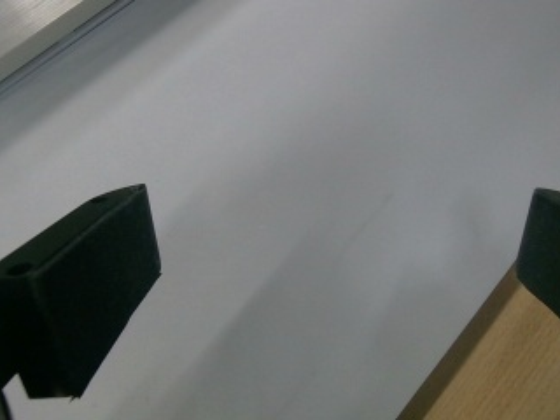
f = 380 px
Please tell me the depth of the wooden table at <499, 368> as seen from the camera. About 0.114 m.
Taking depth into account, what's the distance between the point at <361, 172> and the wooden table at <499, 368>? About 0.081 m.
For the point at <317, 224> and the point at <121, 116>, whose distance to the camera is larger? The point at <121, 116>.
Camera distance of the point at <315, 277>? About 0.127 m.
Need depth of the point at <133, 333> from the camera. About 0.134 m.
How far is the point at <317, 224> located from the point at <109, 95>? About 0.135 m.
Need to know the nearer one: the point at <109, 95> or the point at <361, 172>. The point at <361, 172>.
